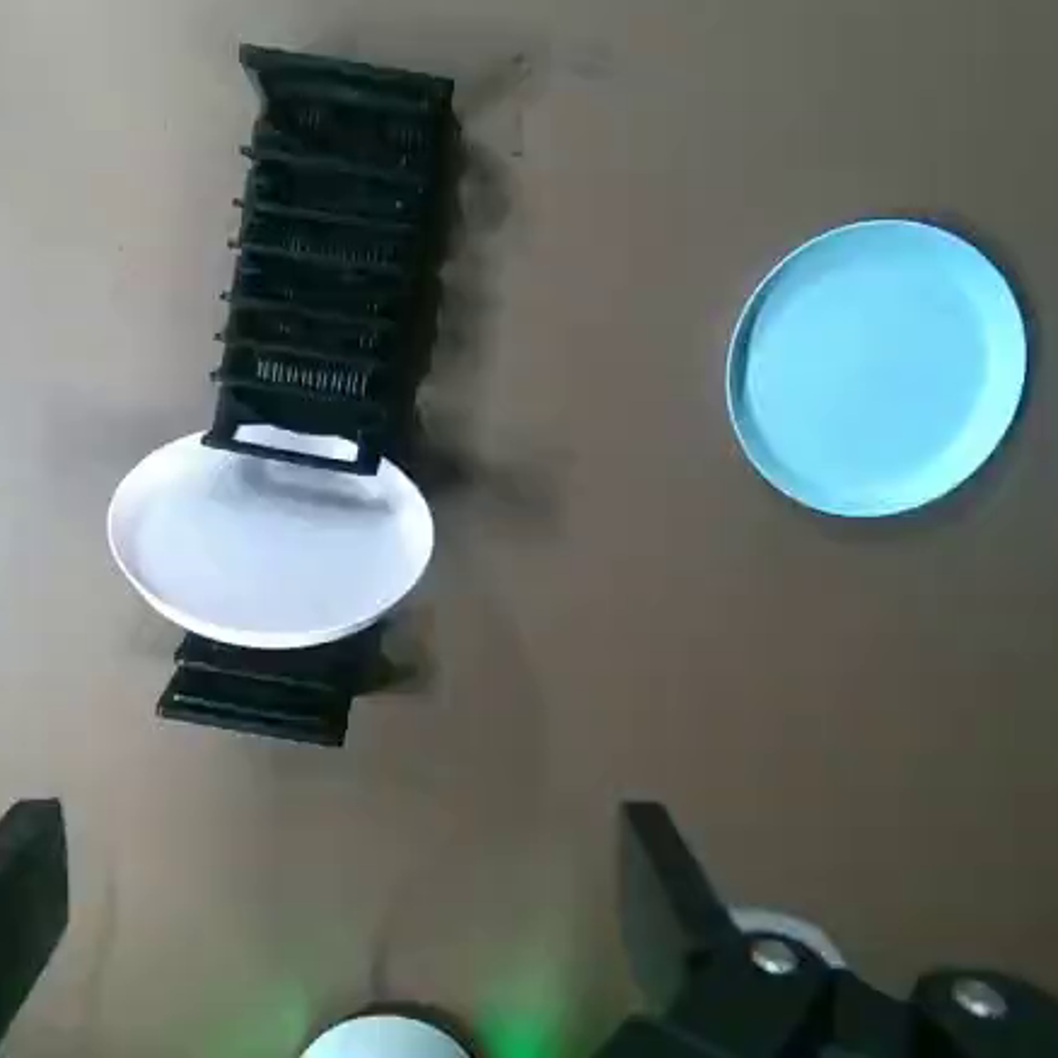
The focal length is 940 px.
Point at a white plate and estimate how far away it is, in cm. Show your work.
Location: (254, 551)
Endpoints: (109, 525), (423, 569)
Apparent size = sqrt((423 - 109)**2 + (569 - 525)**2) = 317 px
Real size ~ 17.8 cm
Depth = focal length * real size / apparent size = 940 * 17.8 / 317 = 52.8 cm
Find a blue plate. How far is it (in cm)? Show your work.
Location: (875, 351)
Endpoints: (728, 368), (1025, 368)
Apparent size = 1025 - 728 = 297 px
Real size ~ 18.3 cm
Depth = focal length * real size / apparent size = 940 * 18.3 / 297 = 57.9 cm
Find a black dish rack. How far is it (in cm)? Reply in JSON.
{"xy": [344, 206], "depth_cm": 55.9}
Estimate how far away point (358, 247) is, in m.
0.56
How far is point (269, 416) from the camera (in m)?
0.58
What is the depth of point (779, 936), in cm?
9.9
